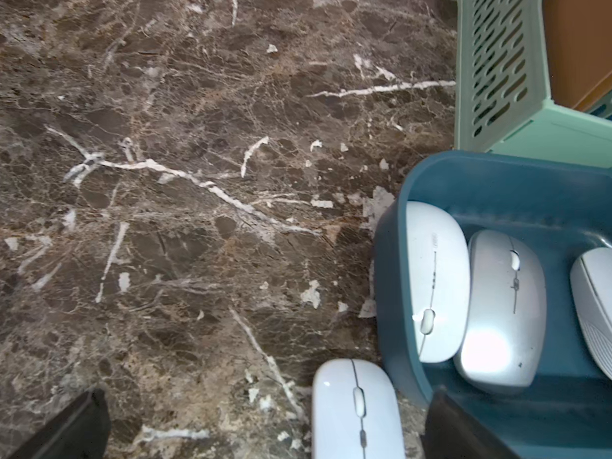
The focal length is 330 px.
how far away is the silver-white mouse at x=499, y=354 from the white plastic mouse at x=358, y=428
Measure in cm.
About 10.9 centimeters, straight-line.

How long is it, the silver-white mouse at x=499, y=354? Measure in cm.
Maybe 10.5 centimeters.

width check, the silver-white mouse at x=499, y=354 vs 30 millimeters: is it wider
Yes.

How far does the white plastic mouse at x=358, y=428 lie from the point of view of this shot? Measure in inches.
Looks like 7.9 inches.

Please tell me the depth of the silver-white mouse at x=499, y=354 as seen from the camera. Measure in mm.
I'd estimate 222 millimeters.

